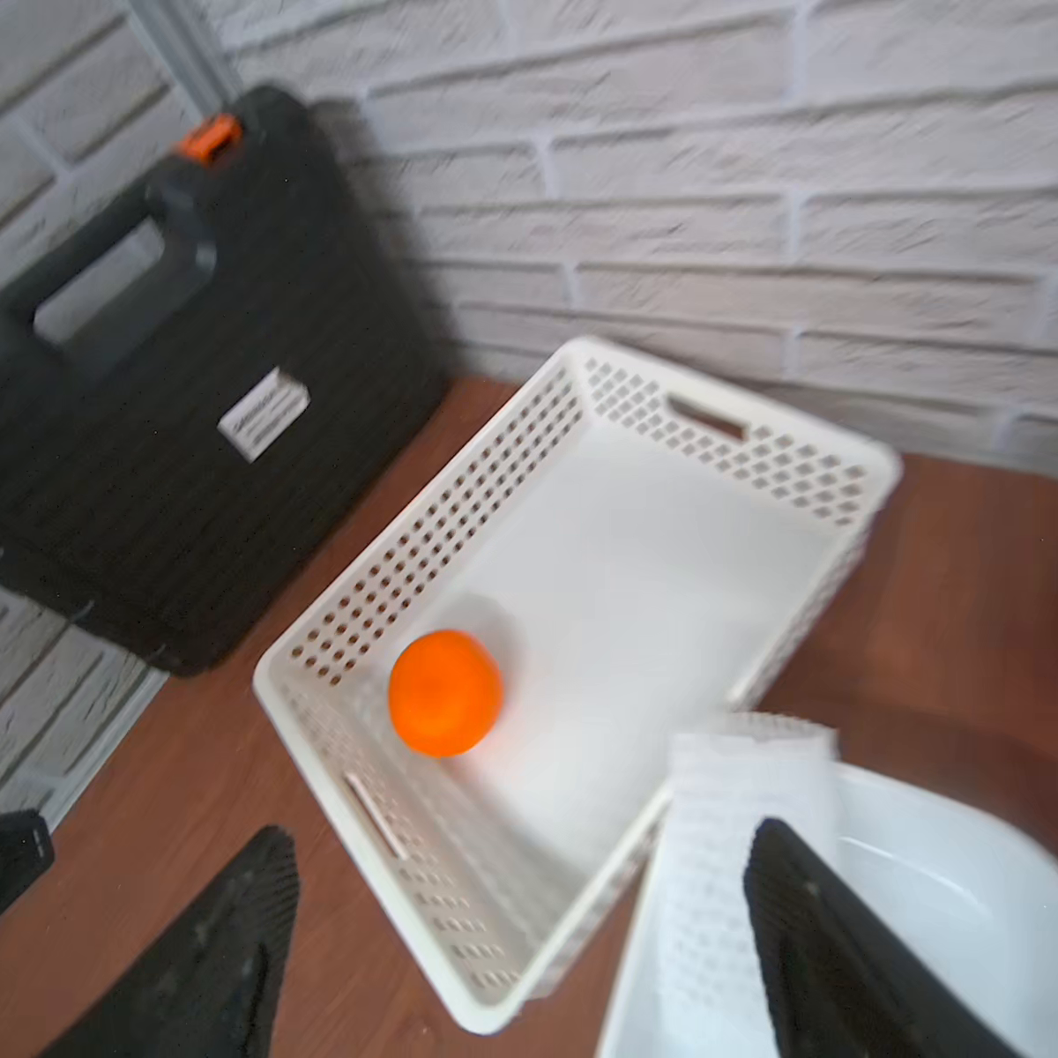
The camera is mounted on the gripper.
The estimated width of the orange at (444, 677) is 7.2 cm.
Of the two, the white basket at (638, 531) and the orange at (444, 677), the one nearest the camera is the orange.
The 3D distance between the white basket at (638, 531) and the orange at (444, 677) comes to 17.6 cm.
